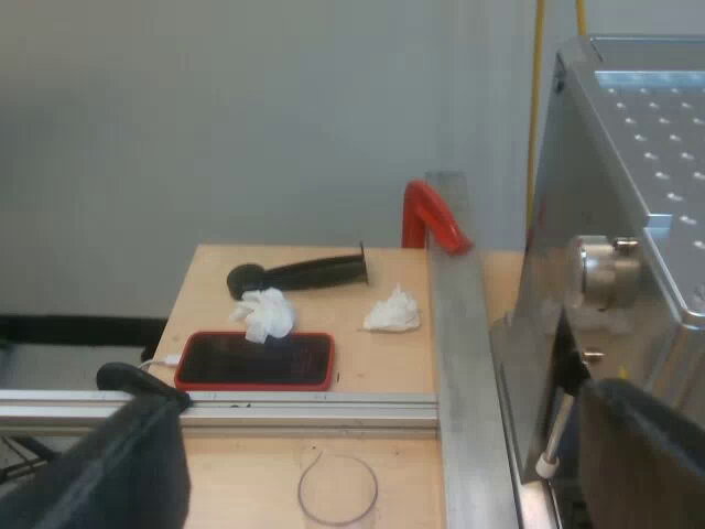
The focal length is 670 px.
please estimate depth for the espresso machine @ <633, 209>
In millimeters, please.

approx. 297 millimeters

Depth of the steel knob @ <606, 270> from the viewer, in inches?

approx. 12.0 inches

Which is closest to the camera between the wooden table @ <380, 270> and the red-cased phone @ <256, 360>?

the red-cased phone

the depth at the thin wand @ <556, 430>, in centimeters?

approx. 43.9 centimeters

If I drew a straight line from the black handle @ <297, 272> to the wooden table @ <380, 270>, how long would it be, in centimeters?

approx. 9.5 centimeters

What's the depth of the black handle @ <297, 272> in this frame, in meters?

approx. 0.719 meters

